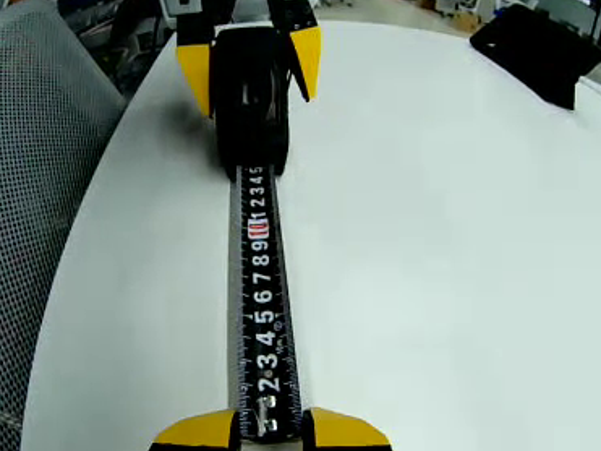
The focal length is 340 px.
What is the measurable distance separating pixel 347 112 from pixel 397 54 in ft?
0.681

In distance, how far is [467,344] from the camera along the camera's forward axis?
14.5 centimetres

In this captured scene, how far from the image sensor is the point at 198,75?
190mm

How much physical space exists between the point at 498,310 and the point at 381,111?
0.643 feet

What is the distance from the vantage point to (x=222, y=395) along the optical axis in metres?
0.124

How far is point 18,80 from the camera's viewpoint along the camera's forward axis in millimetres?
180

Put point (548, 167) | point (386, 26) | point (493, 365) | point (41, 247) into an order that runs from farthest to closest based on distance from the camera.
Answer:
point (386, 26) > point (548, 167) > point (41, 247) > point (493, 365)

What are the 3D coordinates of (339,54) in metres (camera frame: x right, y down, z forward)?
(0.051, -0.210, 0.384)

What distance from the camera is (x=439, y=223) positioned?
198 millimetres

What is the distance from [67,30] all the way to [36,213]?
7.52 inches

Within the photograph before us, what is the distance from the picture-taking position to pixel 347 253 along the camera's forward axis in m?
0.178

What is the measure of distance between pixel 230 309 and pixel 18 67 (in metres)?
0.250

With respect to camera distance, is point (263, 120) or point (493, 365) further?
point (263, 120)

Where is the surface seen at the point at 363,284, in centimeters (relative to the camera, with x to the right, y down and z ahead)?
(3.1, 2.9, 16.6)

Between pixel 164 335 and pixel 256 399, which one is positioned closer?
pixel 256 399

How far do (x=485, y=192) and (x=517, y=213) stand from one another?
2.9cm

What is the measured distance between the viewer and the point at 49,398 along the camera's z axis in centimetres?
11.1

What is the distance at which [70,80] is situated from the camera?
0.238 metres

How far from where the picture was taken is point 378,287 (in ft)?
0.542

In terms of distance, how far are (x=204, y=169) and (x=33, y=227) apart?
129 millimetres

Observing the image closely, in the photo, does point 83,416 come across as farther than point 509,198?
No

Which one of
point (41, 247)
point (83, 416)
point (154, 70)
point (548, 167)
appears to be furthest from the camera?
point (154, 70)

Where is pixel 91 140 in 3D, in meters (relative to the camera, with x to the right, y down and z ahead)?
(-0.183, -0.078, 0.257)
